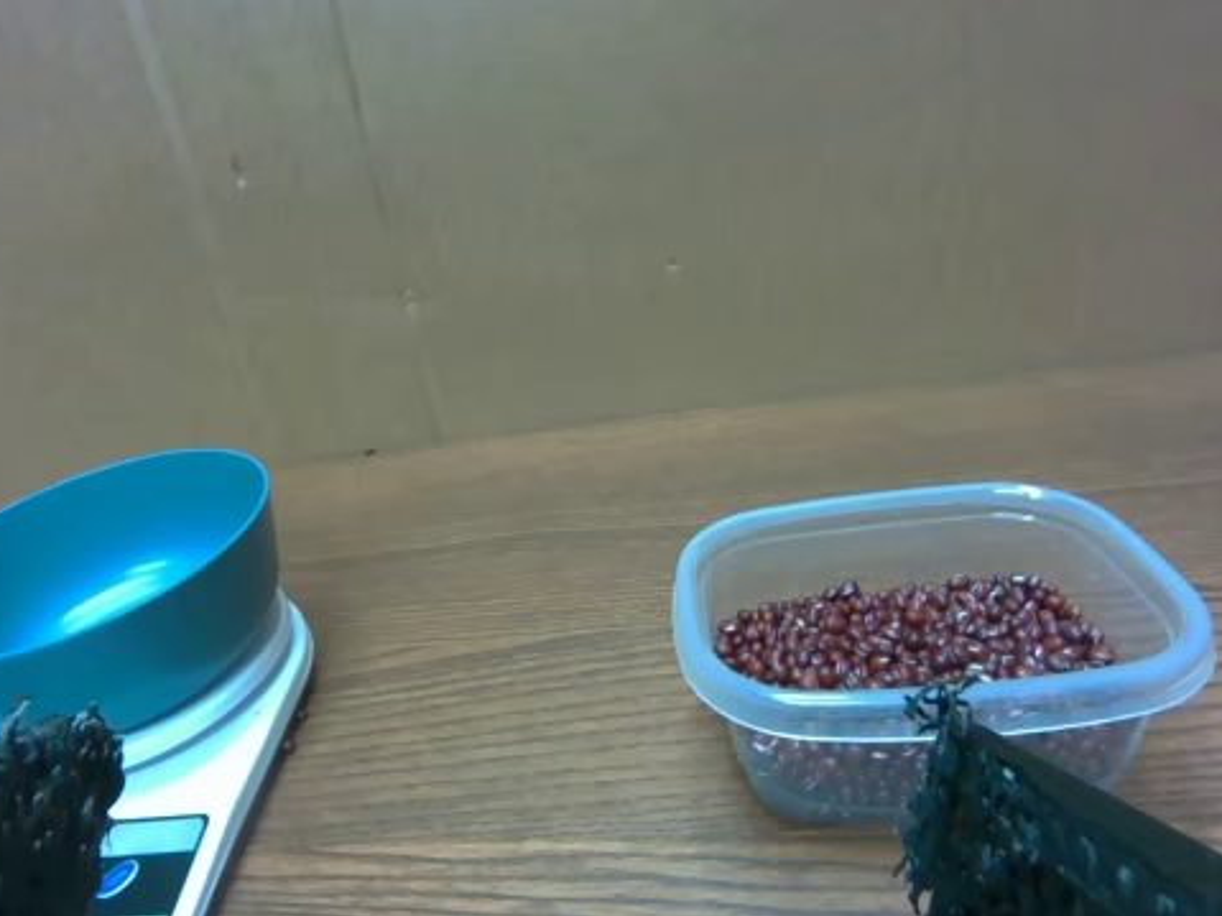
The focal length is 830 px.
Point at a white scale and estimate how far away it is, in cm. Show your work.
Pixel: (202, 756)
Edges: (133, 730), (258, 788)
Size in the image = sqrt((258 - 133)**2 + (788 - 730)**2) = 138 px
True size ~ 5.8 cm
Depth = focal length * true size / size in the image = 830 * 5.8 / 138 = 34.9 cm
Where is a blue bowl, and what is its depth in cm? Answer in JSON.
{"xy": [8, 603], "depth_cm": 40.4}
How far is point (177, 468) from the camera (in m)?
0.435
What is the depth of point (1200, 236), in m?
0.525
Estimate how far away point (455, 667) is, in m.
0.402
